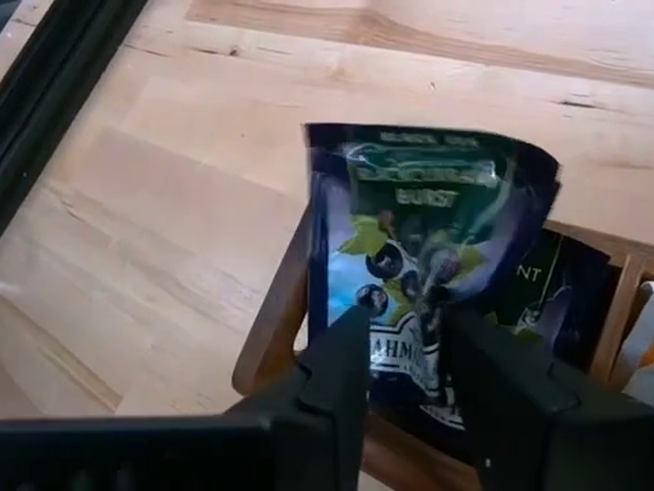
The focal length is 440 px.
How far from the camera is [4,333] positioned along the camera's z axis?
0.282 meters

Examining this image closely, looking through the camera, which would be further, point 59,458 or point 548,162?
point 548,162

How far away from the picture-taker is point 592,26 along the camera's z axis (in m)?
0.172

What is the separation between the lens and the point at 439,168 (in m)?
0.098

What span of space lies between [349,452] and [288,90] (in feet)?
0.675

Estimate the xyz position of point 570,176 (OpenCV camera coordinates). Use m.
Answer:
(0.091, -0.026, 0.157)

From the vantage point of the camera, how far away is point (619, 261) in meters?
0.100

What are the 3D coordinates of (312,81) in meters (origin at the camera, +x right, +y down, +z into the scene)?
(-0.007, -0.086, 0.234)

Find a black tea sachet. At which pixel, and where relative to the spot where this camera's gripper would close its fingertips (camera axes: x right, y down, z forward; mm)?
[423, 259], offset (1, -16, -8)

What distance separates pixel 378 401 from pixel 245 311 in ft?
0.380

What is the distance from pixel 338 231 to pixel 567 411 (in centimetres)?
6.3

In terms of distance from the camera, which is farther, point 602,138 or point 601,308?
point 602,138

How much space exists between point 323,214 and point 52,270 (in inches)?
9.48

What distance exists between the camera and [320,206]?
4.17 inches

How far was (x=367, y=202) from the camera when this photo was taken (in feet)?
0.336

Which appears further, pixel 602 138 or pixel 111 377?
pixel 111 377

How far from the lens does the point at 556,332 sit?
0.102 meters

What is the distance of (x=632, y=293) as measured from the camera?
0.097 m
